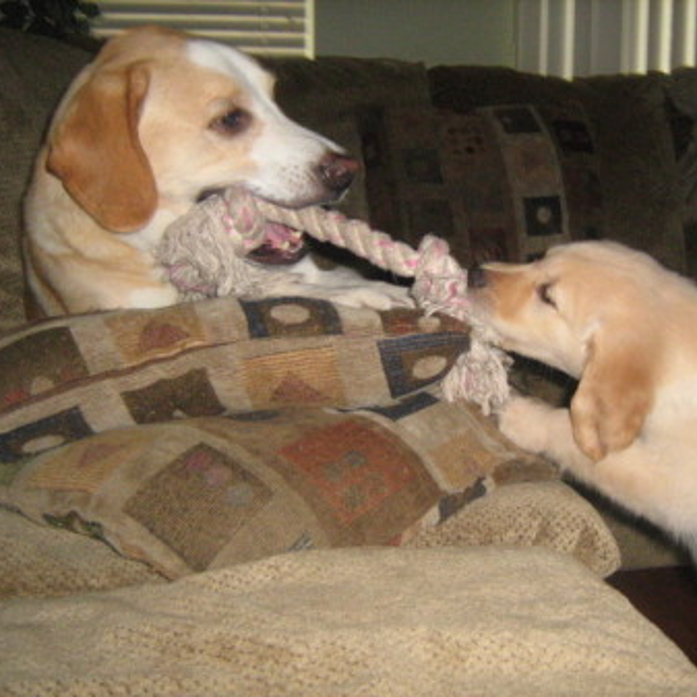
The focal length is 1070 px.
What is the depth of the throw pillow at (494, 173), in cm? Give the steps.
Edges: (364, 187), (600, 186)
True size ≈ 27.7 cm
Size in pixels = sqrt((600 - 364)^2 + (187 - 186)^2) = 236 px
Distance from the camera = focal length * true size / size in pixels = 1070 * 27.7 / 236 = 125.6 cm
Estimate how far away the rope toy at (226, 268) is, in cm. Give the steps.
Edges: (165, 230), (510, 367)
True size ≈ 27.6 cm
Size in pixels = sqrt((510 - 165)^2 + (367 - 230)^2) = 371 px
Distance from the camera = focal length * true size / size in pixels = 1070 * 27.6 / 371 = 79.6 cm
